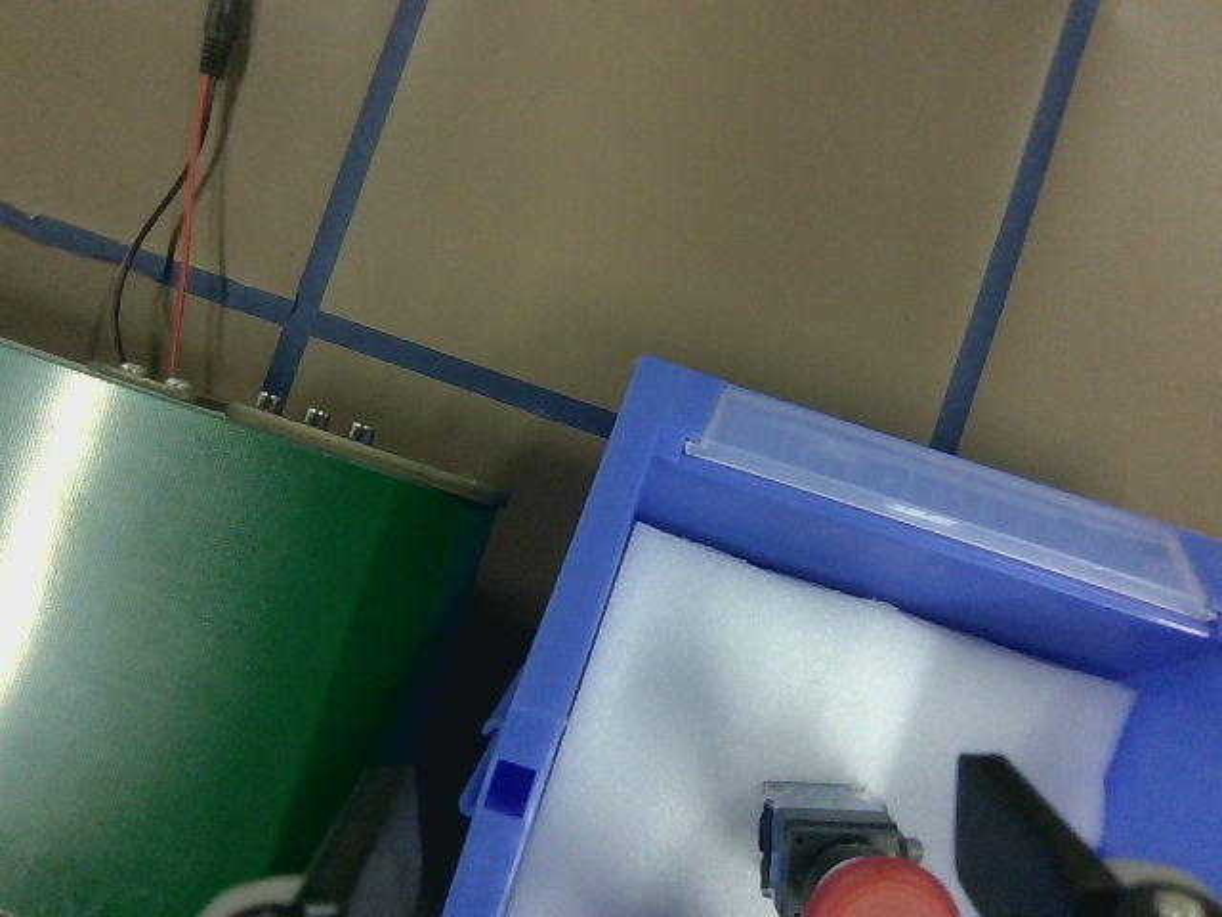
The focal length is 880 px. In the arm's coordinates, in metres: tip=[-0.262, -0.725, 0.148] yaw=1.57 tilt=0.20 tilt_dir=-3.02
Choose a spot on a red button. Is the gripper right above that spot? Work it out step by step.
Red button: pixel (871, 887)
Where the gripper would land: (665, 684)
Gap right in the picture ≈ 0.047 m
Gap up in the picture ≈ -0.039 m
Picture right, in the arm's axes = (cos(yaw), sin(yaw)) = (cos(1.57), sin(1.57)) = (0.001, 1.000)
Picture up, in the arm's axes = (-sin(yaw), cos(yaw)) = (-1.000, 0.001)
Move = gap right · picture right + gap up · picture up = 0.047 · (0.001, 1.000) + (-0.039) · (-1.000, 0.001) = (0.039, 0.047) m
Goal = tip + move = (-0.262, -0.725) + (0.039, 0.047) = (-0.223, -0.678) m
Length of the move = √(0.039² + 0.047²) = 0.061 m
Lined up (within 0.02 m)? 0.061 ≥ 0.02, so no
